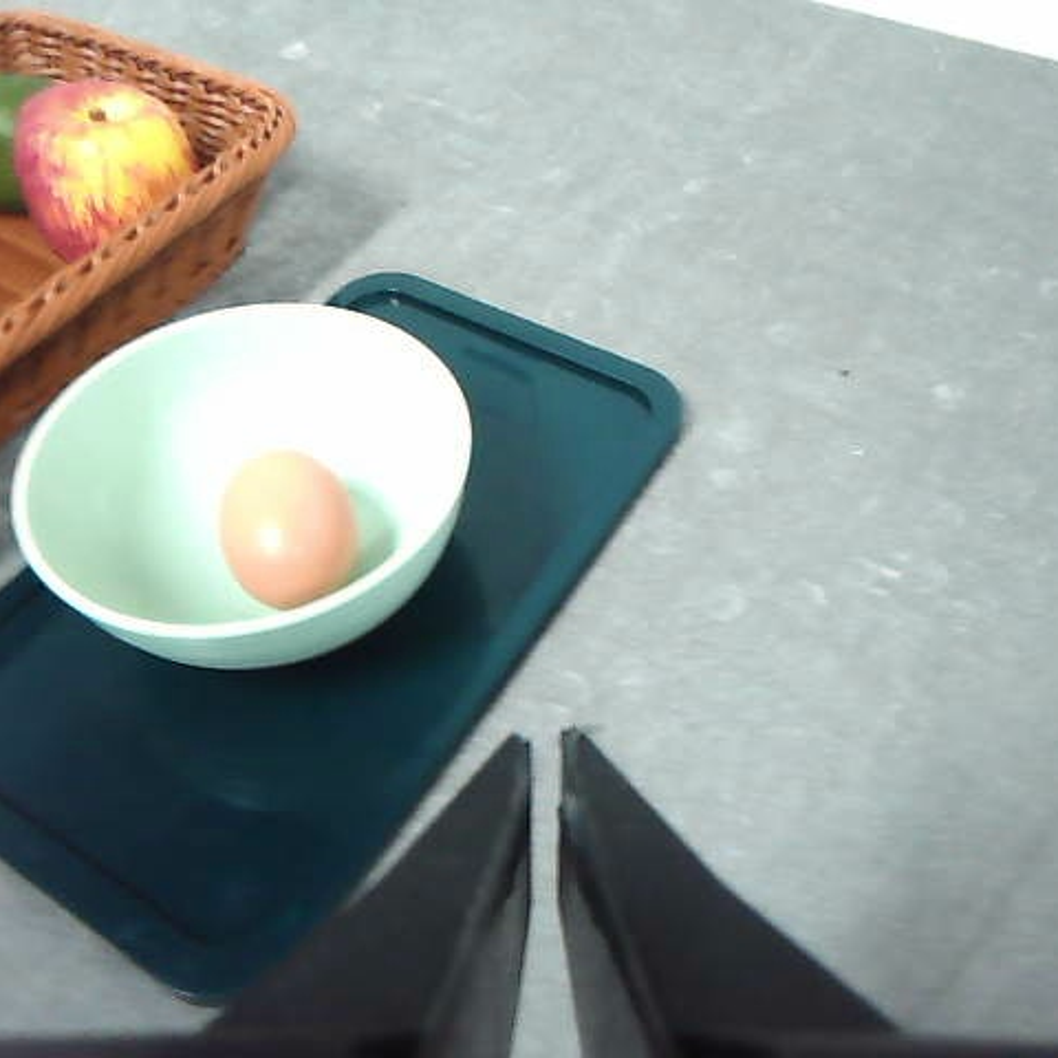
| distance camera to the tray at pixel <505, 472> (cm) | 37 |
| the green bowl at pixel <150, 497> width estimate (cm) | 13 |
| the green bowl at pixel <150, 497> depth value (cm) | 33 |
